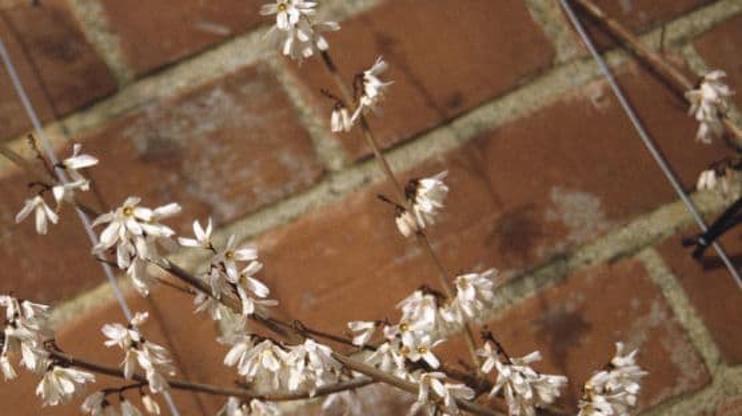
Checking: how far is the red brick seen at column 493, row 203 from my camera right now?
698 millimetres
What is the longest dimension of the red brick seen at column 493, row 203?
211 millimetres
